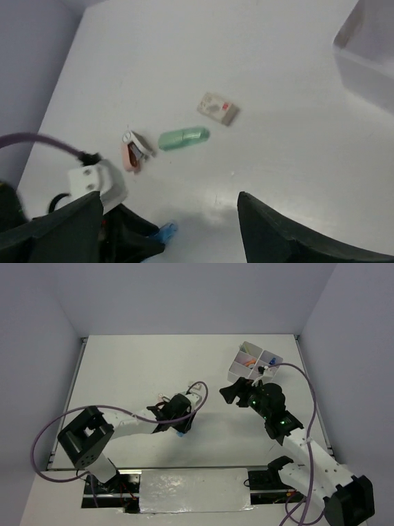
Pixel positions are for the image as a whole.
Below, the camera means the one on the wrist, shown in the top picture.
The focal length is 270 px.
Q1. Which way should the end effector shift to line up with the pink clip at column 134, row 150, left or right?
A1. Confirmed: left.

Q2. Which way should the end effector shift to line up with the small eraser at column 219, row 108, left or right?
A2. Confirmed: right.

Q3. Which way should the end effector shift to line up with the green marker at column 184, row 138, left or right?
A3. Confirmed: right.

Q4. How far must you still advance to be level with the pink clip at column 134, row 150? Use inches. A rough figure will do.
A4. 9in or so.

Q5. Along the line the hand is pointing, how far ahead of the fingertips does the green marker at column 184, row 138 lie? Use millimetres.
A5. 207mm or so.

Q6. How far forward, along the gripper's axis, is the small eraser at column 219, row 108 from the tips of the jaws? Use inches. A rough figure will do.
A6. About 9in, forward only.

